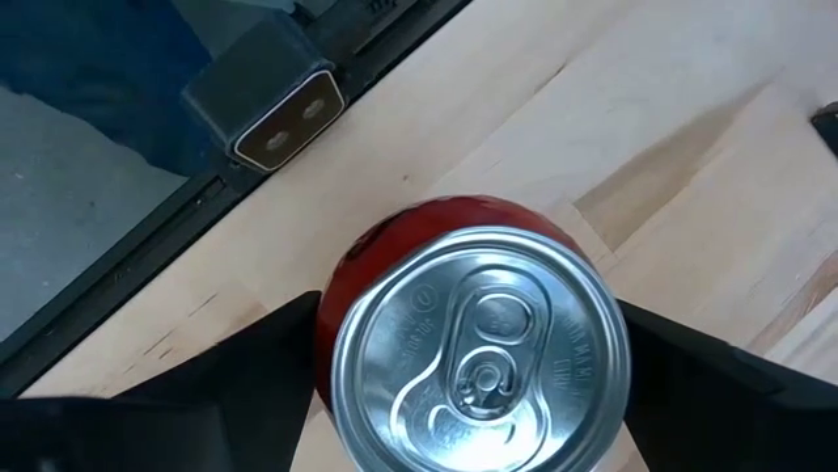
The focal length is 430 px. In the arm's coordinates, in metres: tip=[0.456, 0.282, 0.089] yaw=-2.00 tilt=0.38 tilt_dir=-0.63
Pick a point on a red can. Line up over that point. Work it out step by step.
Red can: at (478, 354)
Spot straight below the gripper: (468, 306)
Error right in the picture ≈ -0.004 m
Error up in the picture ≈ -0.003 m
Picture right, in the arm's axes = (cos(yaw), sin(yaw)) = (cos(-2.00), sin(-2.00)) = (-0.416, -0.909)
Picture up, in the arm's axes = (-sin(yaw), cos(yaw)) = (0.909, -0.416)
Move = error right × picture right + error up × picture up = -0.004 × (-0.416, -0.909) + (-0.003) × (0.909, -0.416) = (-0.001, 0.005) m
New position = tip + move = (0.456, 0.282) + (-0.001, 0.005) = (0.455, 0.287) m
Length of the move = √((-0.001)² + 0.005²) = 0.005 m
Lined up before moving (within 0.02 m)? 0.005 < 0.02, so yes
